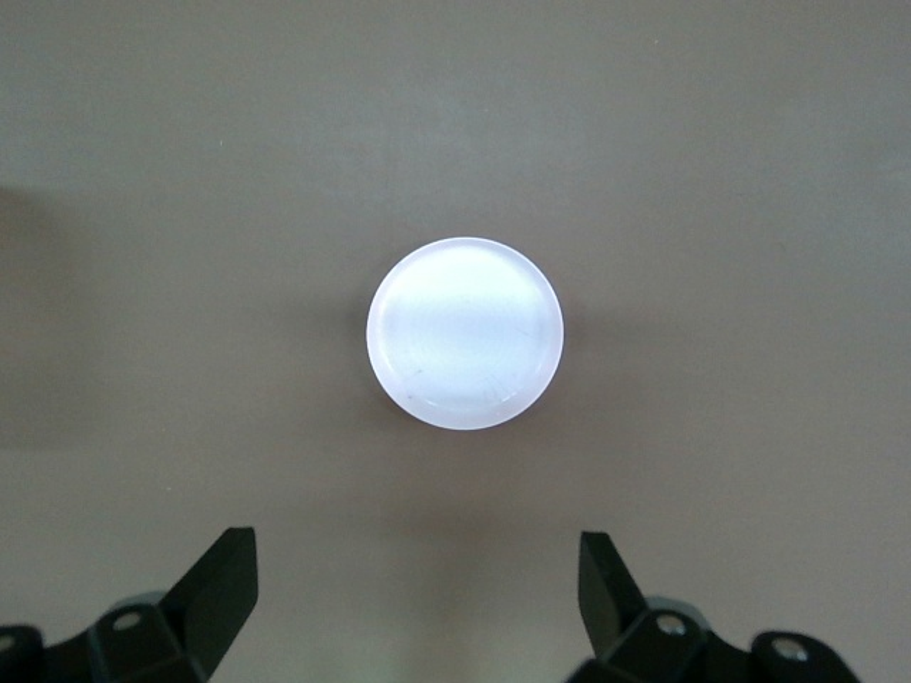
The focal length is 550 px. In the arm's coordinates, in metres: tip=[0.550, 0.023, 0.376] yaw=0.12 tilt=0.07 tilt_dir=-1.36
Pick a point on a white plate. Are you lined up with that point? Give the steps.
White plate: at (463, 320)
Where the gripper would land: (441, 334)
Gap right in the picture ≈ 0.021 m
Gap up in the picture ≈ 0.013 m
Picture right, in the arm's axes = (cos(yaw), sin(yaw)) = (cos(0.12), sin(0.12)) = (0.993, 0.120)
Picture up, in the arm's axes = (-sin(yaw), cos(yaw)) = (-0.120, 0.993)
Move = gap right × picture right + gap up × picture up = 0.021 × (0.993, 0.120) + 0.013 × (-0.120, 0.993) = (0.019, 0.015) m
Goal = tip + move = (0.550, 0.023) + (0.019, 0.015) = (0.569, 0.038) m
Length of the move = √(0.019² + 0.015²) = 0.024 m
Lined up (within 0.02 m)? 0.024 ≥ 0.02, so no
